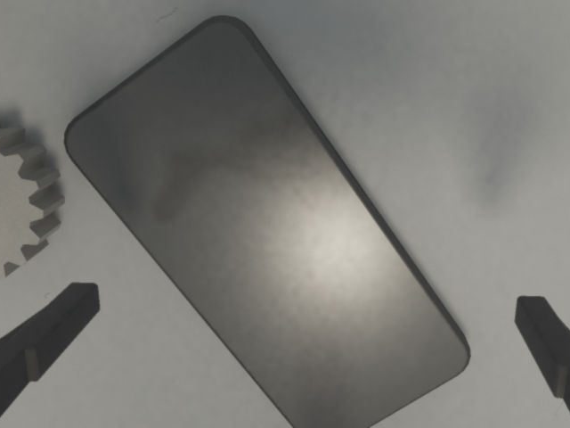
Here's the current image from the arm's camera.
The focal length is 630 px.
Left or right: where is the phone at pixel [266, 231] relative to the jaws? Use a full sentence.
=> To center on the phone at pixel [266, 231], the arm must translate left.
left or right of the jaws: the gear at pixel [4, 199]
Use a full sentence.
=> The gear at pixel [4, 199] lies to the gripper's left.
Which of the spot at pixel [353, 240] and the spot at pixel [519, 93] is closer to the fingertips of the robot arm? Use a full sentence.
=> Measured against the spot at pixel [353, 240] and the spot at pixel [519, 93], the gripper tips sit closer to the spot at pixel [353, 240].
